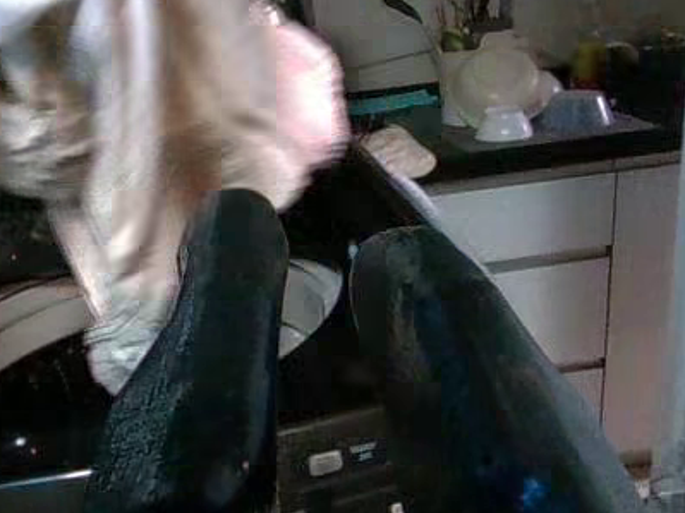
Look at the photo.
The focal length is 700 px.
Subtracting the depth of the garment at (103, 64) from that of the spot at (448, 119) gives sixty-six centimetres.
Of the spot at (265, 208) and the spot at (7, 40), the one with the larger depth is the spot at (7, 40).
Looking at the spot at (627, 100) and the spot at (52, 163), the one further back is the spot at (627, 100).
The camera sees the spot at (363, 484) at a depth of forty-one centimetres.
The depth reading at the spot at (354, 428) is forty centimetres.
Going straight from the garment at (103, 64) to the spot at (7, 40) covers five centimetres.
